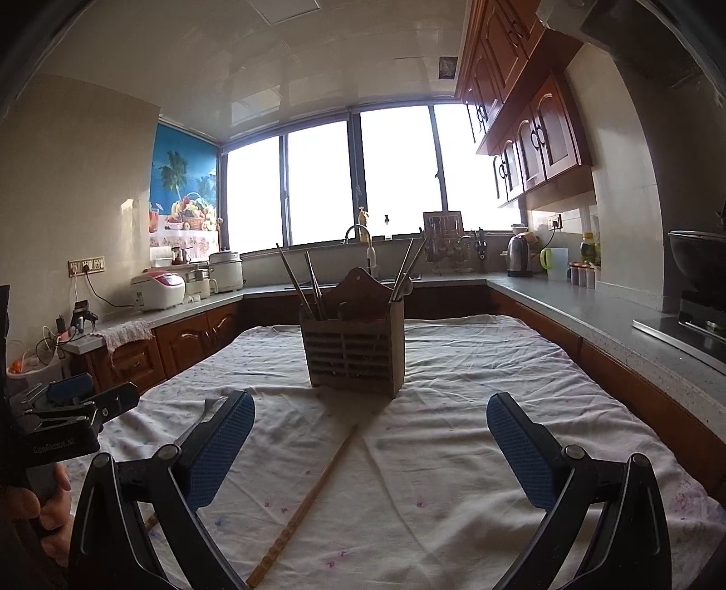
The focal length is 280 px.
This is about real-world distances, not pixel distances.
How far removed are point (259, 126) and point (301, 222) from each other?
1.10 meters

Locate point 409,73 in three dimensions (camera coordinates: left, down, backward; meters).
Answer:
(-0.294, -1.712, -1.455)

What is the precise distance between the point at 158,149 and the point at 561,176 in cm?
254.3

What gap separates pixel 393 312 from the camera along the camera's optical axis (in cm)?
37.7

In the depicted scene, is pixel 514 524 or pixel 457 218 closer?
pixel 514 524

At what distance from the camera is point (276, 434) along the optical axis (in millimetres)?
309

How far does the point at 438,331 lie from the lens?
67.4 cm

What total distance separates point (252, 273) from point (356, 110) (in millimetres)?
1678

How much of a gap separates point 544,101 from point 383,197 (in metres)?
1.47

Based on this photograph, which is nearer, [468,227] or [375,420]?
[375,420]

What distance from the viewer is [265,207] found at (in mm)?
2268

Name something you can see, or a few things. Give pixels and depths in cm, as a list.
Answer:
- counter (589,313): 51.2 cm
- slatted wooden utensil holder (357,349): 39.5 cm

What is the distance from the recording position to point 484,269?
1700mm

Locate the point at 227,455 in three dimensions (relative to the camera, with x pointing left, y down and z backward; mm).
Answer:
(50, 50, -79)

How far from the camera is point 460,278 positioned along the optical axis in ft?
4.66

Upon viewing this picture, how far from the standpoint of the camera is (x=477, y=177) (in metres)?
1.91

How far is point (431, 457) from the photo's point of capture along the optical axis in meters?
0.25

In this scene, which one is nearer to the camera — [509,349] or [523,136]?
[509,349]
